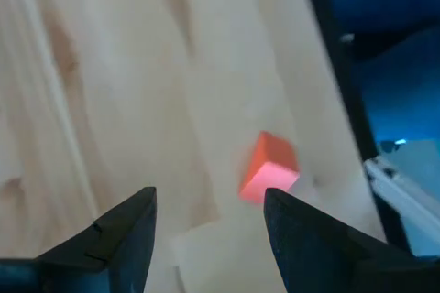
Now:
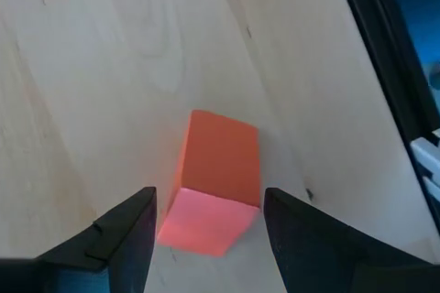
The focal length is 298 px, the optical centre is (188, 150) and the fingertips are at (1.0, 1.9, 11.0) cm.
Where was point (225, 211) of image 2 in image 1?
[282, 175]
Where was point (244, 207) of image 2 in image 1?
[293, 173]
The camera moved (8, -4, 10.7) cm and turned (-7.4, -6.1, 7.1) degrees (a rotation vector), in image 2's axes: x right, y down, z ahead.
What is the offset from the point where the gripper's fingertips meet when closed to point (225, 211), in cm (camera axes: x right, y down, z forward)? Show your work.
In image 1: (282, 175)
Lens distortion: small
With the camera's turn undone = (282, 175) rotated by (7.4, 6.1, -7.1) degrees = (318, 122)
Disparity in x = 318 − 225 = 93 px
Pixels from centre = 318 − 188 = 130 px
Depth = (focal length × move right − pixels from centre × move ahead) ÷ disparity = (298 × 8 − 130 × 10.7) ÷ 93 = (2384 − 1391) ÷ 93 = 993 ÷ 93 = 10.7 cm
Right of the camera = (x − centre x) × depth ÷ focal length = (225 − 188) × 10.7 ÷ 298 = 1.3 cm
Down from the camera = (y − centre y) × depth ÷ focal length = (211 − 150) × 10.7 ÷ 298 = 2.2 cm
Offset = (right, down, depth) − fingertips = (1.3, 2.2, 10.7) − (1.0, 1.9, 11.0) = (0.3, 0.3, -0.3) cm
Would the fingertips close on that exact spot? yes
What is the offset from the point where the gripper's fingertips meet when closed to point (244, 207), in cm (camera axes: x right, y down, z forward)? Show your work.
In image 1: (293, 173)
Lens distortion: small
With the camera's turn undone = (293, 173) rotated by (7.4, 6.1, -7.1) degrees = (330, 119)
Disparity in y = 119 − 207 = -88 px
Pixels from centre = 119 − 150 = -31 px
Depth = (focal length × move down − pixels from centre × move ahead) ÷ disparity = (298 × (-4) − (-31) × 10.7) ÷ (-88) = (-1192 − (-331.7)) ÷ (-88) = -860.3 ÷ (-88) = 9.8 cm
Right of the camera = (x − centre x) × depth ÷ focal length = (244 − 188) × 9.8 ÷ 298 = 1.8 cm
Down from the camera = (y − centre y) × depth ÷ focal length = (207 − 150) × 9.8 ÷ 298 = 1.9 cm
Offset = (right, down, depth) − fingertips = (1.8, 1.9, 9.8) − (1.0, 1.9, 11.0) = (0.8, 0.0, -1.2) cm
Would the fingertips close on that exact spot? yes
